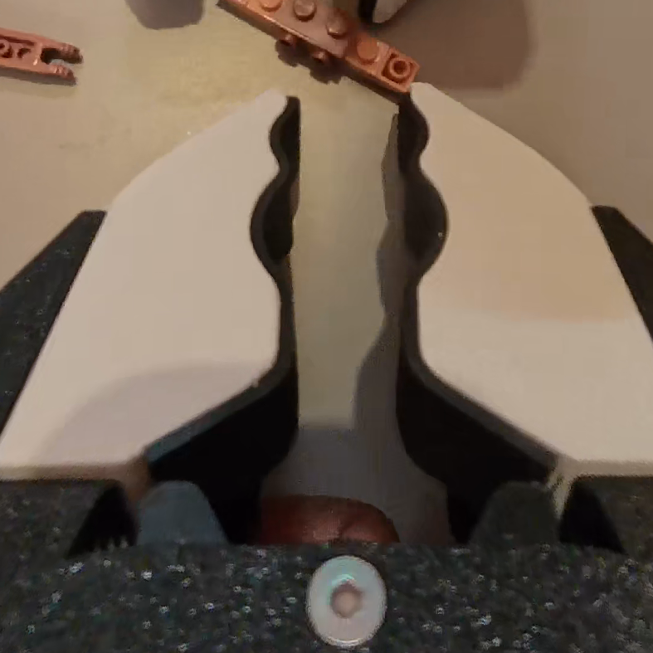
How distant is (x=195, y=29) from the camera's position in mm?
139

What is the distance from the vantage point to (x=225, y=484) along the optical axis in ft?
0.260

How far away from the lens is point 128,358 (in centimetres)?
7.8

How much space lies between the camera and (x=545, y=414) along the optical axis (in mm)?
71

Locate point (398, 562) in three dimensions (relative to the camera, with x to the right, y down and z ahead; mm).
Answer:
(6, 17, 59)

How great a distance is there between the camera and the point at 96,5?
0.446 feet

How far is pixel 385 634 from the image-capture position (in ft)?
0.183

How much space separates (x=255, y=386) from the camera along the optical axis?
7.5cm

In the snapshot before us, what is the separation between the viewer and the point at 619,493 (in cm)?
6.6

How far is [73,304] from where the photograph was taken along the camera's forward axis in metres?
0.083
